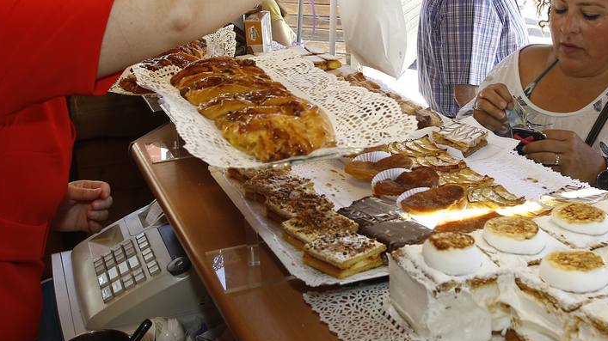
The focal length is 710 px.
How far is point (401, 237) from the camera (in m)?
1.50
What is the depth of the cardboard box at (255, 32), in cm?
319.1
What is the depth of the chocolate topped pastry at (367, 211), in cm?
164.6
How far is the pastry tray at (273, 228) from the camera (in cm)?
158.6
